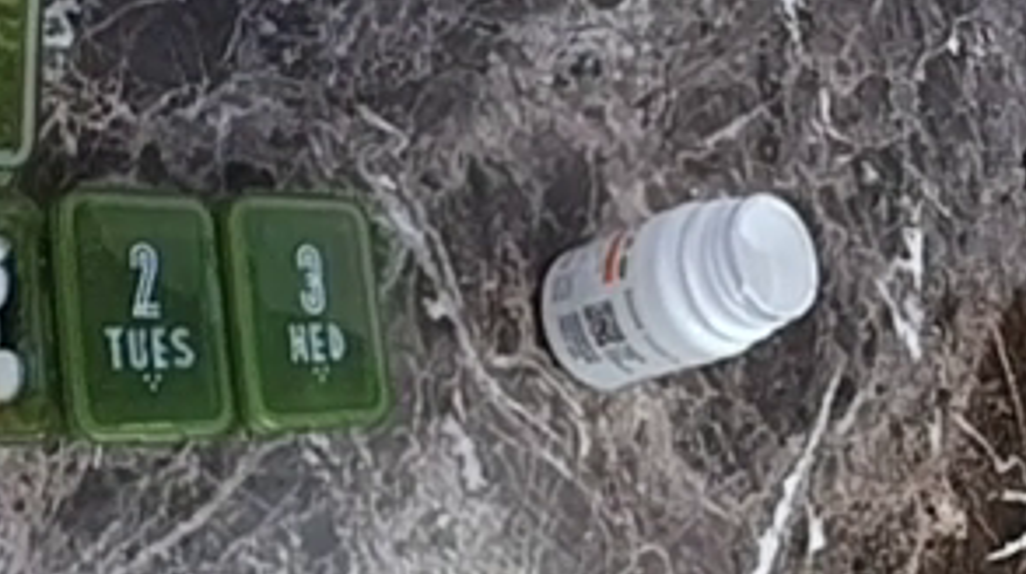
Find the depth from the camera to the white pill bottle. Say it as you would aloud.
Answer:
twenty-three centimetres
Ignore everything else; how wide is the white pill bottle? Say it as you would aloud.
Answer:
three centimetres
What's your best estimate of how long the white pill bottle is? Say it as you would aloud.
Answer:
six centimetres
